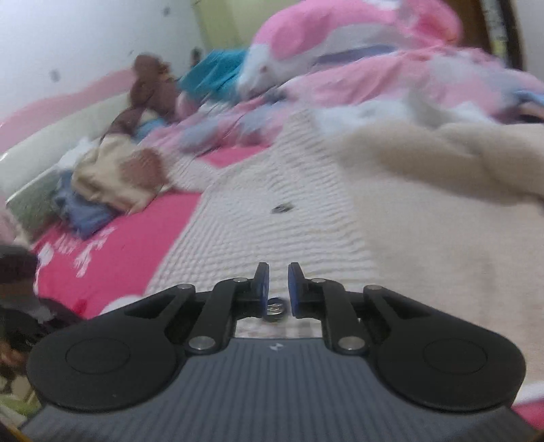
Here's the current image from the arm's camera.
How far away from the viewer does point 467,301 sit? I need it in inches.
~5.6 inches
How long would a straight line from point 139,124 to point 154,80 be? I need it in inches.
~11.3 inches
What is the depth value of point 139,124? I need it in inches.
~44.9 inches
How much distance separates the camera from point 88,193? I need it in inches.
~20.8 inches
For this photo, is point 257,256 or point 154,80 closer to the camera?
point 257,256
Compute the depth of point 85,309 in camera coordinates. I need it in inches.
~10.2 inches
Could you work out the distance between point 257,256 and point 85,309? I need it in inches.
~10.1 inches
For this image, determine the depth of point 141,82. I need it in inches.
~44.9 inches
